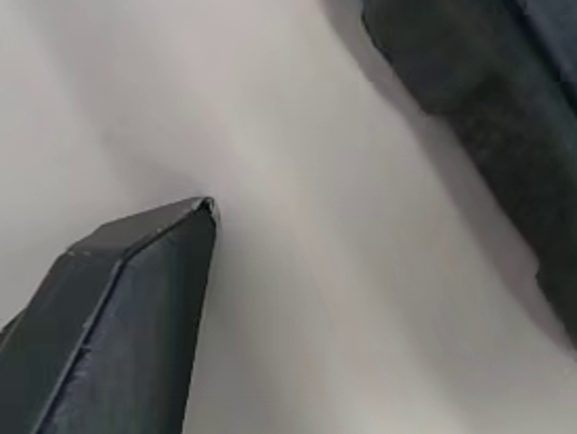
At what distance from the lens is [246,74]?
108 millimetres

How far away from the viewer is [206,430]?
0.323 feet

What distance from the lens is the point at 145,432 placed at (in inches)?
3.13

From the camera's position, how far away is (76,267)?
0.082 metres

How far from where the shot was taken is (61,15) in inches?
4.10

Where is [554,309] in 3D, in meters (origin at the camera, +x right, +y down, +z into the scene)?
(0.038, 0.013, 0.114)

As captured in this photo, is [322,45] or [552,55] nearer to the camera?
[552,55]

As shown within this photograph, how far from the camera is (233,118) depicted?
10.7 cm

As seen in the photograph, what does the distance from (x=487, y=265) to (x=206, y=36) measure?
0.159 ft

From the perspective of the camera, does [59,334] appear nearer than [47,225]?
Yes

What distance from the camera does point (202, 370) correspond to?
0.100 metres

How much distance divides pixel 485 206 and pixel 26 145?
0.199 feet

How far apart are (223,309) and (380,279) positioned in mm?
21

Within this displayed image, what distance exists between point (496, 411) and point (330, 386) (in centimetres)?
2.4

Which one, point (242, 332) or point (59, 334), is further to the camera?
point (242, 332)

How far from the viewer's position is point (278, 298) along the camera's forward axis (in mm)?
104

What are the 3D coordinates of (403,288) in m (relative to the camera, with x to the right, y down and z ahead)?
(0.015, 0.009, 0.109)

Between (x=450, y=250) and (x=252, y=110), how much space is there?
33 mm

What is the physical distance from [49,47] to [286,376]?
48mm

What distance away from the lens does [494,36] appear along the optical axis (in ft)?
0.307

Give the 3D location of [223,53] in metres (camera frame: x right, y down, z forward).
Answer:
(-0.008, -0.021, 0.108)
